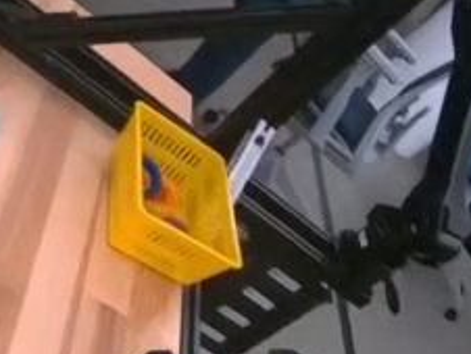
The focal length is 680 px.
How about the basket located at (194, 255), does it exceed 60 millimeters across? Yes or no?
Yes.
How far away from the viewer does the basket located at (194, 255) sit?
~0.570 meters.
